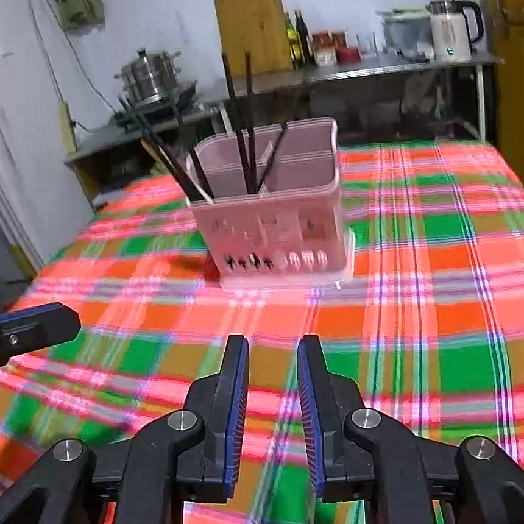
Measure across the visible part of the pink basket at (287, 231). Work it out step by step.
Actual size ≈ 14.3 cm
Edges: (193, 214), (340, 197)
Apparent size = √((340 - 193)² + (214 - 197)²) = 148 px
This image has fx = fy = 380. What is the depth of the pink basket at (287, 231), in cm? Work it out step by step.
Depth = focal length × actual size / apparent size = 380 × 14.3 / 148 = 36.7 cm
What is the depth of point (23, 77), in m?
1.183
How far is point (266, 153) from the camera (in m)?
0.394
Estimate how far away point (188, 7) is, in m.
1.499
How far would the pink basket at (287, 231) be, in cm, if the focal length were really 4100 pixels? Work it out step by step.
Depth = focal length × actual size / apparent size = 4100 × 14.3 / 148 = 396.1 cm
